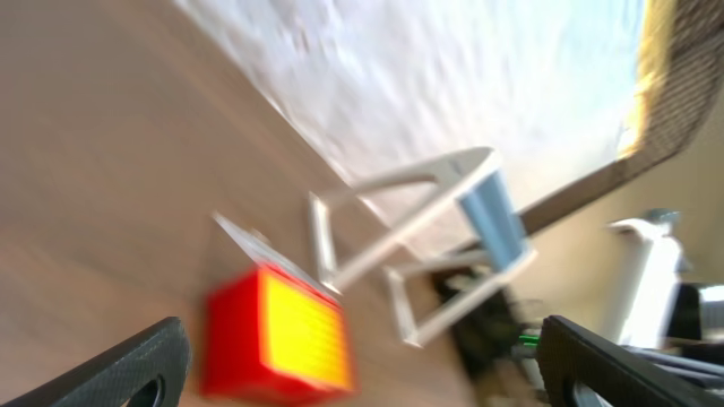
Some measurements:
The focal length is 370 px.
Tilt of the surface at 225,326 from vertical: 4°
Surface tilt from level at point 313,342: 1°
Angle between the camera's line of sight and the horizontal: 15°
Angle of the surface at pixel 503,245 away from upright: 23°
